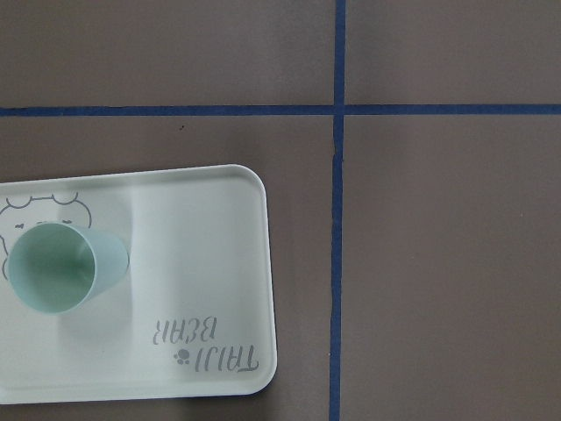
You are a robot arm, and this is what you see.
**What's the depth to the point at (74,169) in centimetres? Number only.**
42.1

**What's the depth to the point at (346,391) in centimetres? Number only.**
39.4

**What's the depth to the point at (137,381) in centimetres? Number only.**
40.5

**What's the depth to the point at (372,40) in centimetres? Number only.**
40.8

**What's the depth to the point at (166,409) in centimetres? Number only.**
40.3

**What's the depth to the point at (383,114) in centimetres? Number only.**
40.4

